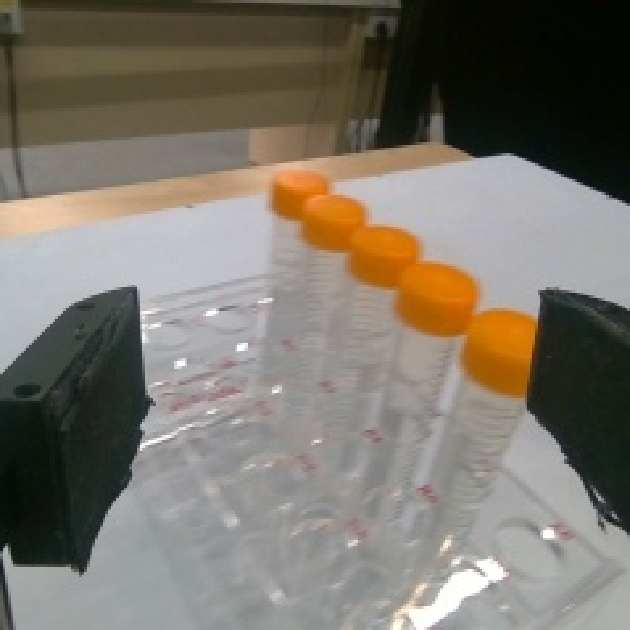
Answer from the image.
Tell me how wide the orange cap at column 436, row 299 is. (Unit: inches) The span of the orange cap at column 436, row 299 from edge to edge is 0.8 inches.
